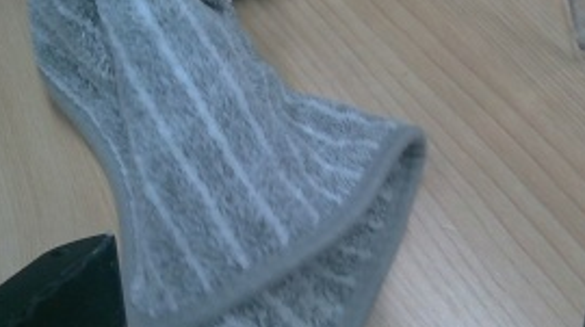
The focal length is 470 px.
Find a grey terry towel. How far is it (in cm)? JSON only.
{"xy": [263, 176], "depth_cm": 14.8}
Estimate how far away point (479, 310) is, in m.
0.165
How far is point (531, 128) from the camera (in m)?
0.196
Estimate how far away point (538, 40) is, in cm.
21.6
